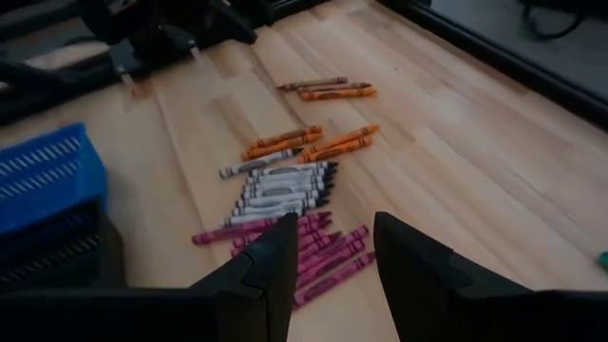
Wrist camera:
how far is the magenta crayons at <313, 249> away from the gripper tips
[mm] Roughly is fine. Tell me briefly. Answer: Around 155mm, I'd say.
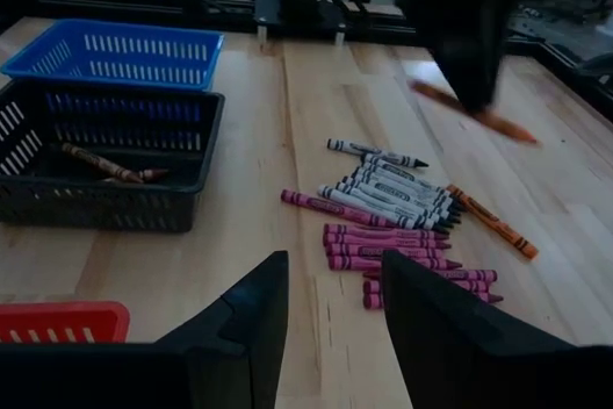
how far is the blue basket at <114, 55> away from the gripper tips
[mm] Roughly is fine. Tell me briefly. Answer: Around 361mm, I'd say.
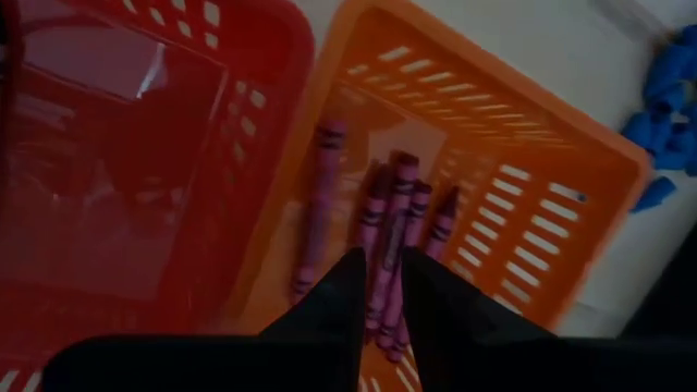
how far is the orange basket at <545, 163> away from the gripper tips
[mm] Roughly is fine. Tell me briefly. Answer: Around 75mm, I'd say.
